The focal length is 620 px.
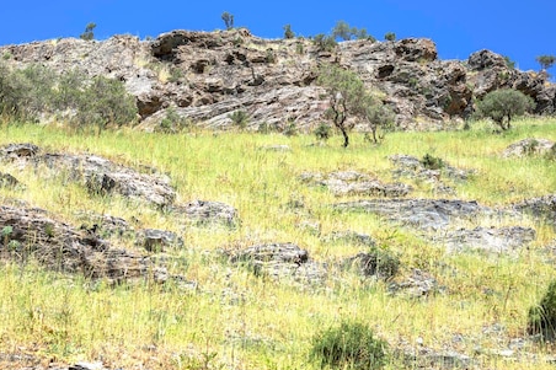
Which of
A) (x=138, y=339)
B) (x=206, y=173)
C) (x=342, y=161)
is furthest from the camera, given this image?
(x=342, y=161)

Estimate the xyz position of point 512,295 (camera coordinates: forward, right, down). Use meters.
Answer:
(10.43, 3.92, 1.85)

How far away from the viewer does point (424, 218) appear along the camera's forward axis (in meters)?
15.0

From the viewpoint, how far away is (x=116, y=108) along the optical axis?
25.5 metres

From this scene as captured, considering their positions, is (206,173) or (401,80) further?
(401,80)

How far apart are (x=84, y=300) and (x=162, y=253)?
112 inches

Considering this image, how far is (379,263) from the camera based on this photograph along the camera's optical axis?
10756mm

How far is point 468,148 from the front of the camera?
25.9 metres

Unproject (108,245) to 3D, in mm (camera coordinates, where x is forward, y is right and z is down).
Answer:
(9277, -2543, 904)

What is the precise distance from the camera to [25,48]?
44060 millimetres

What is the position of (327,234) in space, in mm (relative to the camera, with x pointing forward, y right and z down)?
(13124, 1054, 1040)

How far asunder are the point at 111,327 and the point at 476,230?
990cm

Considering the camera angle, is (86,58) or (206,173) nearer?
(206,173)

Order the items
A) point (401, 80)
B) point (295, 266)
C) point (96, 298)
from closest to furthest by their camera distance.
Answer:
point (96, 298) → point (295, 266) → point (401, 80)

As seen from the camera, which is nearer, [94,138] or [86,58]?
[94,138]

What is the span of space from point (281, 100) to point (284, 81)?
2.74m

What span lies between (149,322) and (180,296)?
1691mm

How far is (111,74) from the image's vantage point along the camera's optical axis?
123 feet

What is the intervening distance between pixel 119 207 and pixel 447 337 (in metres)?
6.63

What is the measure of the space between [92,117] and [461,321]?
18740 millimetres

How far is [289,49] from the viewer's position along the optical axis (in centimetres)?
4304

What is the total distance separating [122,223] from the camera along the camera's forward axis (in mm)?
10629

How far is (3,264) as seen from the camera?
8.04 meters
